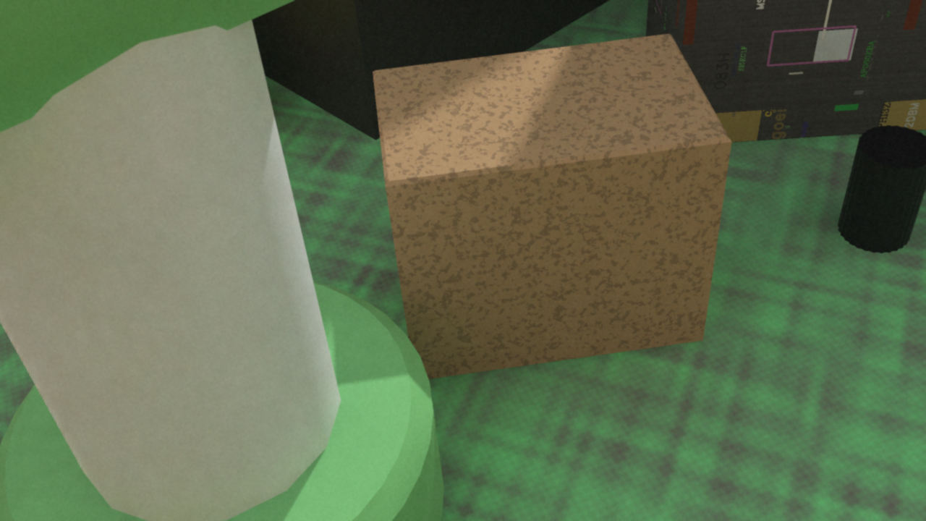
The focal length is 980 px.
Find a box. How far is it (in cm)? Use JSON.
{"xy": [551, 202], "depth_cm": 20.9}
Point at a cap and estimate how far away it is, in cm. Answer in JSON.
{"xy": [884, 189], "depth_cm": 25.2}
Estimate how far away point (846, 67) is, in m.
0.288
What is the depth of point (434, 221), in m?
0.209
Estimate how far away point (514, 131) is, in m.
0.211
